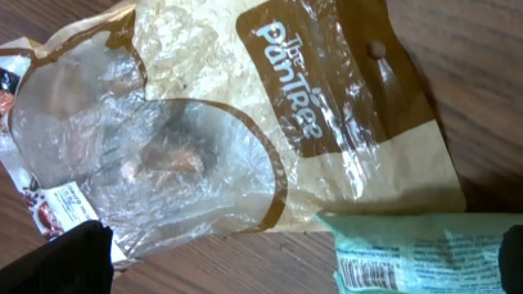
how to center the jaws on the green packet? left or right, up or down, how much
a) 3.9 centimetres right, 5.8 centimetres up b) 3.9 centimetres right, 5.8 centimetres down c) 3.9 centimetres left, 5.8 centimetres down d) 3.9 centimetres left, 5.8 centimetres up

b) 3.9 centimetres right, 5.8 centimetres down

Does the white barcode label seen at (x=366, y=274) appear on the right-hand side relative to the gripper?
a) Yes b) No

a) Yes

How much do the fingers need to go left or right to get in line with the printed snack bag seen at (x=215, y=112)?
a) 4.6 centimetres right b) 4.6 centimetres left

b) 4.6 centimetres left

camera to the white barcode label seen at (x=366, y=274) distance pls
a) 8.5 centimetres b) 17.0 centimetres

b) 17.0 centimetres

